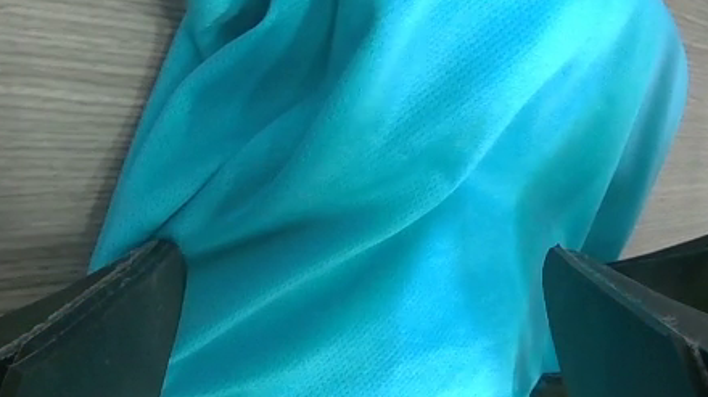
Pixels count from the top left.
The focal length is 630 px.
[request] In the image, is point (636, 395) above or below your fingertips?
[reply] below
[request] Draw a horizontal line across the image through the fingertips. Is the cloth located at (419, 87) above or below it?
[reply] above
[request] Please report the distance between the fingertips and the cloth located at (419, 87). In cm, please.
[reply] approx. 4.6 cm
